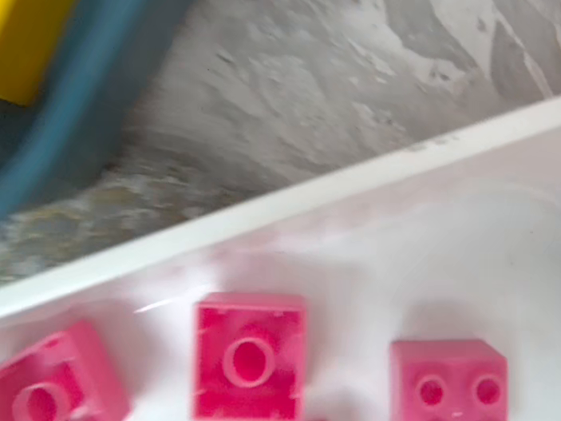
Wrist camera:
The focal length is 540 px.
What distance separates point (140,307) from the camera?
roughly 6.9 inches

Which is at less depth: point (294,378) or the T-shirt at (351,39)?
I can't tell, because I don't see any T-shirt.

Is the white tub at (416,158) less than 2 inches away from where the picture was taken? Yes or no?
no

